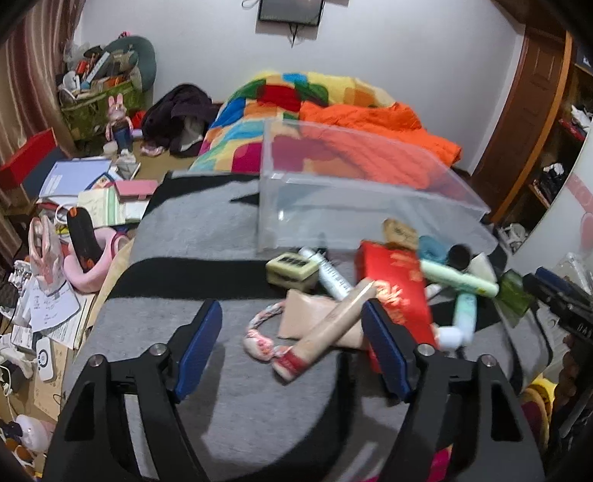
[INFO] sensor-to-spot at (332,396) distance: 0.12 metres
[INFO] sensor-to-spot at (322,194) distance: 0.18 metres
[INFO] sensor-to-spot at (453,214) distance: 0.21 metres
